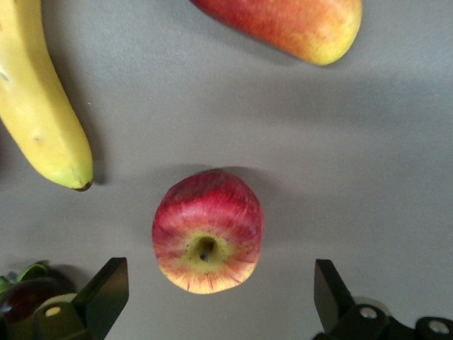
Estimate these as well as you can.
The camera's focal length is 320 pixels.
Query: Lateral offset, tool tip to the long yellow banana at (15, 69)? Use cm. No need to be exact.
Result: The side offset from the fingertips to the long yellow banana at (15, 69) works out to 12 centimeters left.
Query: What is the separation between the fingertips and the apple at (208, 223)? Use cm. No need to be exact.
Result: Measured from the fingertips, the apple at (208, 223) is 3 centimeters away.
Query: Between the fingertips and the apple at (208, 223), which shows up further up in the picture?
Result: The apple at (208, 223) is further up in the picture.
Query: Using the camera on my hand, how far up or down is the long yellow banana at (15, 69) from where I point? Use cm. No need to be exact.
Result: The gripper-frame vertical offset from the gripper line to the long yellow banana at (15, 69) comes out to 11 centimeters up.
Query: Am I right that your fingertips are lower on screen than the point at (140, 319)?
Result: No.
